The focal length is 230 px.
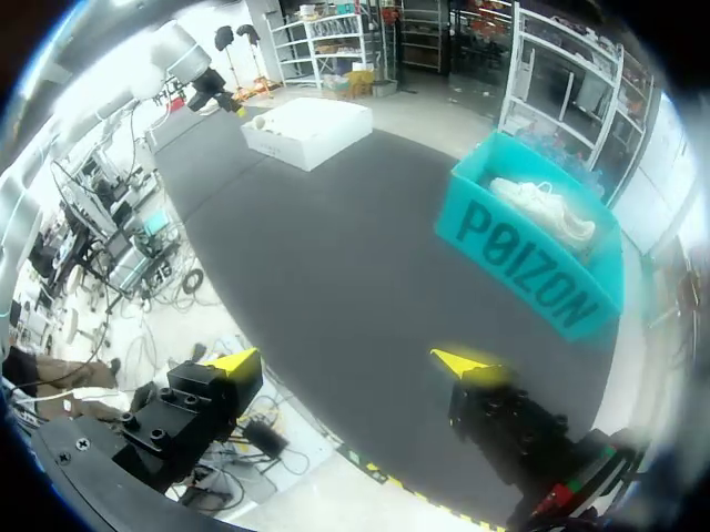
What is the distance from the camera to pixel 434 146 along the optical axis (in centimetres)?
192.1

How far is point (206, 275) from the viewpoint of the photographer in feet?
1.562

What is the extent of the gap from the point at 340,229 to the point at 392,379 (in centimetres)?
31.4

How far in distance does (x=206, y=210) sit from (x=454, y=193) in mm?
656

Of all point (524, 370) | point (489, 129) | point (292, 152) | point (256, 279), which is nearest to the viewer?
point (524, 370)

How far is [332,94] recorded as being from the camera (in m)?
2.613

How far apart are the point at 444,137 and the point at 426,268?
2.257 metres

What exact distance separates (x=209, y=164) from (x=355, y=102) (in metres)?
2.766

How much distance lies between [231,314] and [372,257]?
301mm

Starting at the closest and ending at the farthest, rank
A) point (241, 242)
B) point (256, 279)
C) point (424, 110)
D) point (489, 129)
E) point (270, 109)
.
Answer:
point (256, 279)
point (241, 242)
point (270, 109)
point (489, 129)
point (424, 110)

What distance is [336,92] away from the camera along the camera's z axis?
98.45 inches

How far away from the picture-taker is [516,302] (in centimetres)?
36.5

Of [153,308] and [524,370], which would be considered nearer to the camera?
[524,370]

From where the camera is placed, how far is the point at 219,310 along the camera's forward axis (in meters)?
1.274

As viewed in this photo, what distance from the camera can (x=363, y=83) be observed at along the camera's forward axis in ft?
8.353

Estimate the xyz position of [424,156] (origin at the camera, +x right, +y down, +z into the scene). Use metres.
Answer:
(0.226, -0.330, 0.607)

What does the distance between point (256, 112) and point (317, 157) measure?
0.804m

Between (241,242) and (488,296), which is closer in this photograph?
(488,296)

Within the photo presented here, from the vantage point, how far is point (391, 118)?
230.0 centimetres

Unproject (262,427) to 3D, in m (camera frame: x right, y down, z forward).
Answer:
(-0.376, 0.702, 0.814)

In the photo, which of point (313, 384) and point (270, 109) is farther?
point (270, 109)

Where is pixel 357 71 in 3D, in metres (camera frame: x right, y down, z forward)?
(0.144, -2.753, 2.403)

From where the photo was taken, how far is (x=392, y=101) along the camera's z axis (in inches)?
102.43
